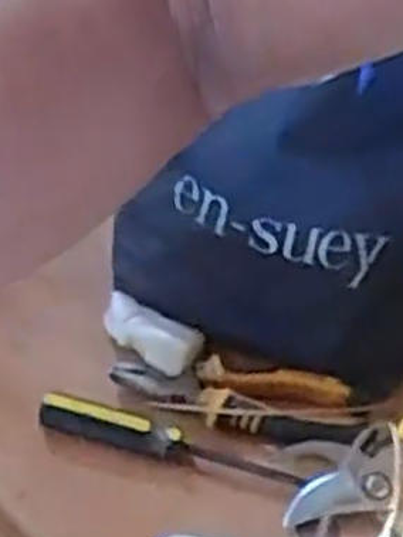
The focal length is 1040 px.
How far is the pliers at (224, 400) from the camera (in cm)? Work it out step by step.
Edges: (112, 365), (367, 426)
Real size parallel to the image plane ≈ 15.8 cm
Size in the image = √((367 - 112)² + (426 - 365)²) = 262 px
Distance from the camera = focal length × real size / size in the image = 1040 × 15.8 / 262 = 62.7 cm
